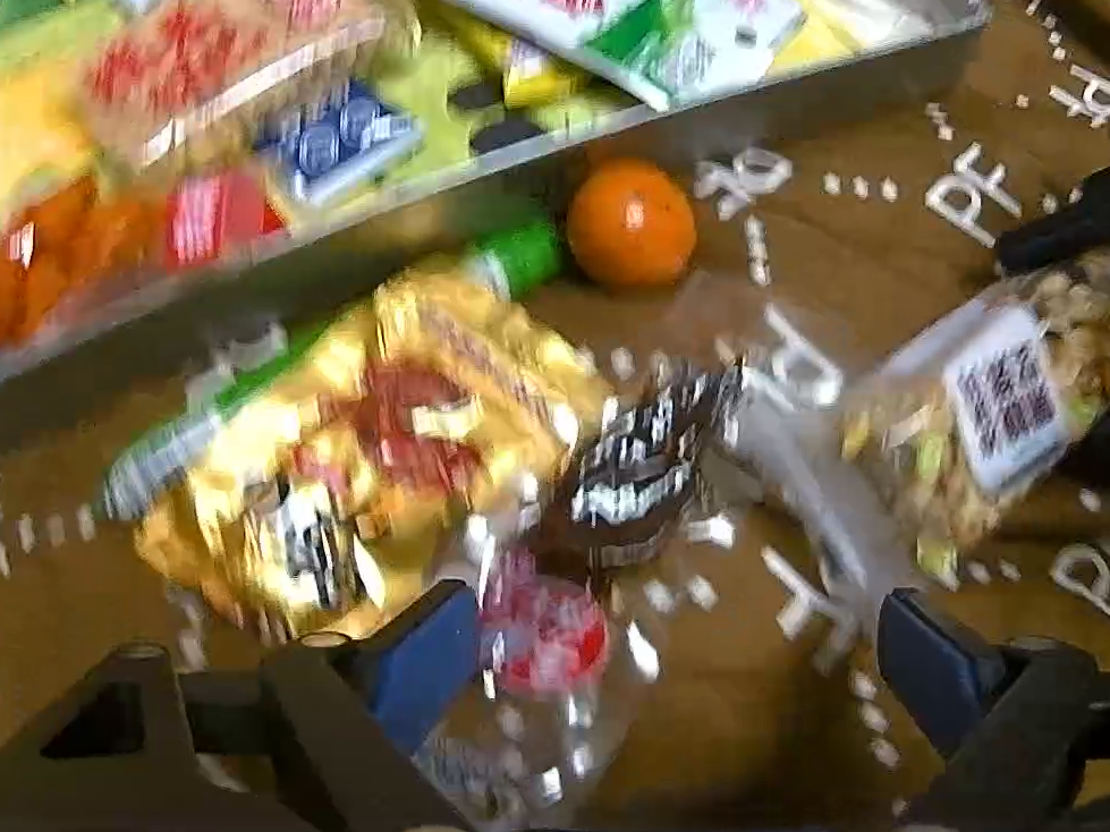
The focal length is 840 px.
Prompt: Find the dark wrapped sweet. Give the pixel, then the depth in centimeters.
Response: 641,464, 16.4 cm

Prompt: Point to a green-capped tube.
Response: 510,254

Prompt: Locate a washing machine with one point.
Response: not in the image

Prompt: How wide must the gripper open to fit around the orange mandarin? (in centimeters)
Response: 3.3

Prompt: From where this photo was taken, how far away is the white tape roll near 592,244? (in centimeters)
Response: no white tape roll in view

